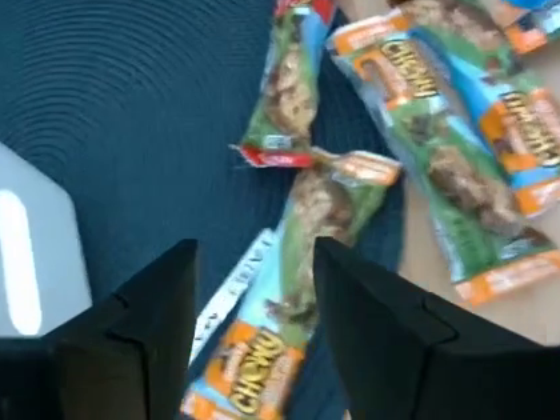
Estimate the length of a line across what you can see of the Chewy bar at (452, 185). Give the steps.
Actual size ≈ 13.7 cm
Endpoints: (344, 26), (521, 287)
Size in the image = √((521 − 344)² + (287 − 26)²) = 315 px
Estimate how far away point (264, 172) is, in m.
0.217
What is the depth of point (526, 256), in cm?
16.9
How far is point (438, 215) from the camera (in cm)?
17.6
